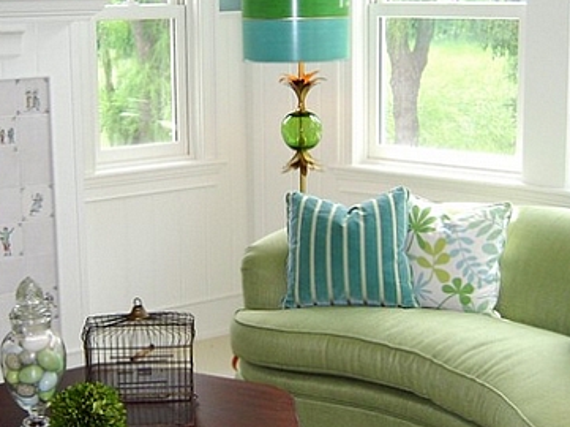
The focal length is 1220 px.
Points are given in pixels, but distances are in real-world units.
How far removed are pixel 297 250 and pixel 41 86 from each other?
1269 mm

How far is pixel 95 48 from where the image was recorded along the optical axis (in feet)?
17.0

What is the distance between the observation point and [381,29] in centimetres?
538

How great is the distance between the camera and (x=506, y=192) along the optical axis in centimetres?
488

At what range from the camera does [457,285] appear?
418cm

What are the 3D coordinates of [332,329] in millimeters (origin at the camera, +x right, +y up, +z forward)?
(156, -383, 4026)

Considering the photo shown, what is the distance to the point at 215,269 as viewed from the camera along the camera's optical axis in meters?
5.71

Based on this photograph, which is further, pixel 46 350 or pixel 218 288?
pixel 218 288

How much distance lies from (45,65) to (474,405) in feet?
7.23

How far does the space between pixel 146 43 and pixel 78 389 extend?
2697 millimetres

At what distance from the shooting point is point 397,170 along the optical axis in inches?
207

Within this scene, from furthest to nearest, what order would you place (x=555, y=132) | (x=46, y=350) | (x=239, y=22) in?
(x=239, y=22)
(x=555, y=132)
(x=46, y=350)

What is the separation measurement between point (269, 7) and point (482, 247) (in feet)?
3.81

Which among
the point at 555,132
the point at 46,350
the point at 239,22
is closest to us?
the point at 46,350

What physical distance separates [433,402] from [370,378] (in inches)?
9.5

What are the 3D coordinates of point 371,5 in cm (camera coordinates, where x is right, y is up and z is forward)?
(38, 91, 536)

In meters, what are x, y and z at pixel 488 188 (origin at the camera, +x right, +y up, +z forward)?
(0.82, 0.10, 4.91)

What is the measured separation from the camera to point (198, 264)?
18.5 feet

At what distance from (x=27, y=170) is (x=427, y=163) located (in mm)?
1704

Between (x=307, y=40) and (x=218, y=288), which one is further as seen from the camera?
(x=218, y=288)

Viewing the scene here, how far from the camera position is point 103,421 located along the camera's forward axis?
9.66ft

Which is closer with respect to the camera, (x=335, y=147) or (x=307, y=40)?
(x=307, y=40)

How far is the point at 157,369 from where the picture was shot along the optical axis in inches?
130
